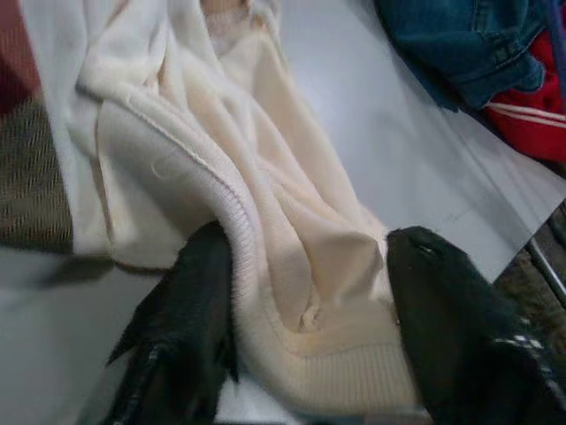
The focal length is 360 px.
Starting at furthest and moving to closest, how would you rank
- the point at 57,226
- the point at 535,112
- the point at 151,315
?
1. the point at 535,112
2. the point at 57,226
3. the point at 151,315

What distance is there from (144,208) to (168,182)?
0.012 metres

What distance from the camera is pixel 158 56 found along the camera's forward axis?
0.115 meters

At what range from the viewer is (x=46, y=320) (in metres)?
0.087

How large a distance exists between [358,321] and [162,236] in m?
0.058

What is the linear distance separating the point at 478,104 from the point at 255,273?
0.845ft

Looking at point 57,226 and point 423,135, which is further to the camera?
point 423,135

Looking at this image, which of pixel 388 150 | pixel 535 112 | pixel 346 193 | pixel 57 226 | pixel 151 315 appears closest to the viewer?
pixel 151 315

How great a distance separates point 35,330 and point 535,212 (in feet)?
1.091

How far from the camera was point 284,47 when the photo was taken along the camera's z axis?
20.4cm

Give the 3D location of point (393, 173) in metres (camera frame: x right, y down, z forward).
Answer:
(0.063, -0.024, 0.211)

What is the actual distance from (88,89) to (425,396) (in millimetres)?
106

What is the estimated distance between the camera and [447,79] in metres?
0.269

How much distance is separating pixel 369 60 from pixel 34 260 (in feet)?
0.761

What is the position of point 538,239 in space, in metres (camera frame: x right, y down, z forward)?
(0.191, 0.019, 0.270)

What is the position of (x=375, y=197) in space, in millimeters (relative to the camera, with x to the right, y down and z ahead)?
(48, -9, 191)

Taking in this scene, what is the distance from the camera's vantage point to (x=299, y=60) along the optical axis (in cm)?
20.6

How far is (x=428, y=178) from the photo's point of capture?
0.748 feet

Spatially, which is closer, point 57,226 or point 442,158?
point 57,226

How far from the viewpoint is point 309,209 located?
0.128m

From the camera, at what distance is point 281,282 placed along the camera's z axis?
104 mm

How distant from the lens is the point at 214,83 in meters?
0.136

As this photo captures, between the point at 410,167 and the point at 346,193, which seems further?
the point at 410,167
